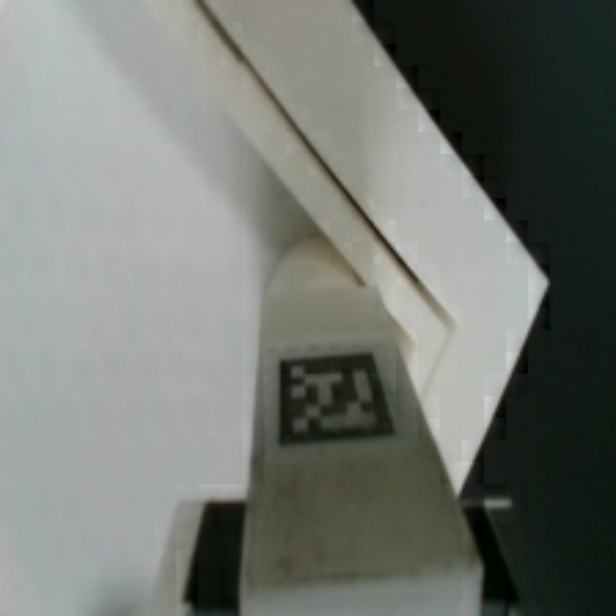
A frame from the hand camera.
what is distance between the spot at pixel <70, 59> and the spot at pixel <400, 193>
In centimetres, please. About 9.4 cm.
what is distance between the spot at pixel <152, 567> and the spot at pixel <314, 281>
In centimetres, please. About 8.8 cm.
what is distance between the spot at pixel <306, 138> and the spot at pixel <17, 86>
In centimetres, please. About 8.3 cm.
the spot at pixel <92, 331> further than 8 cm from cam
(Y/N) Y.
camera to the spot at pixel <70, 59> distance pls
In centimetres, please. About 12.2 cm.
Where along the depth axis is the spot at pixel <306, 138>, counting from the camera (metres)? About 0.110 m.
